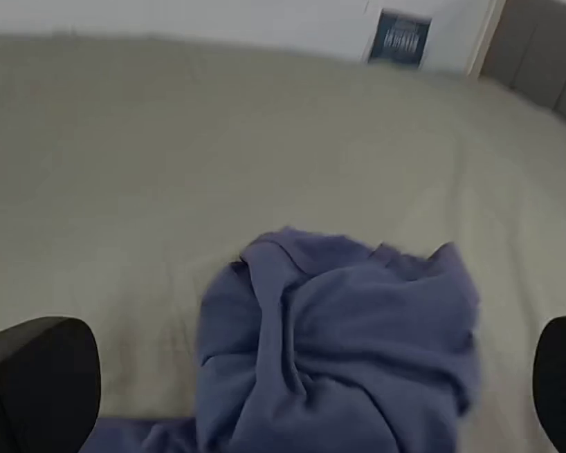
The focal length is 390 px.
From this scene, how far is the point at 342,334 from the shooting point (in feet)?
0.757

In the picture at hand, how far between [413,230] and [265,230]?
0.168 metres

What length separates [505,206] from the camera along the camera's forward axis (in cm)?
49.5

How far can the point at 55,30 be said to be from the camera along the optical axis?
744 mm

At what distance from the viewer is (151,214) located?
370mm

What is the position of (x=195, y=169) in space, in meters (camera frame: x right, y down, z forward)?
(-0.099, -0.062, 0.436)

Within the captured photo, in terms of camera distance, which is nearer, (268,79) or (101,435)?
(101,435)

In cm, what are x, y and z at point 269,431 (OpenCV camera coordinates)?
(-0.8, 10.3, 18.2)

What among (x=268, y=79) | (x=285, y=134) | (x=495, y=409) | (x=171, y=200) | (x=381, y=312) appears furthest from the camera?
(x=268, y=79)

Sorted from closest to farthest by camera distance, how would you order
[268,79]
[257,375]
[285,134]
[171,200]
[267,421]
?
1. [267,421]
2. [257,375]
3. [171,200]
4. [285,134]
5. [268,79]

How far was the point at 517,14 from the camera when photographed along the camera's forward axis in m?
0.842

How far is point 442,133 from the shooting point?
63.9 cm

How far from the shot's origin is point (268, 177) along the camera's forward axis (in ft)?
1.484

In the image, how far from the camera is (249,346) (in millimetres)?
228

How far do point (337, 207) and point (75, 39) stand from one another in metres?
0.644

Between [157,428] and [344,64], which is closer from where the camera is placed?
[157,428]

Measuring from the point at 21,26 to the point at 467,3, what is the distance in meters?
1.228

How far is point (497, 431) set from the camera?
26.4cm

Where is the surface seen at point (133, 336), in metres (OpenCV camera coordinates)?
(-0.109, 0.085, 0.277)

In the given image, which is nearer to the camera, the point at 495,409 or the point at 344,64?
the point at 495,409

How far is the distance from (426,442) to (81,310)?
0.827ft

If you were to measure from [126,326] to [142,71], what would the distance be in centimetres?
48.9
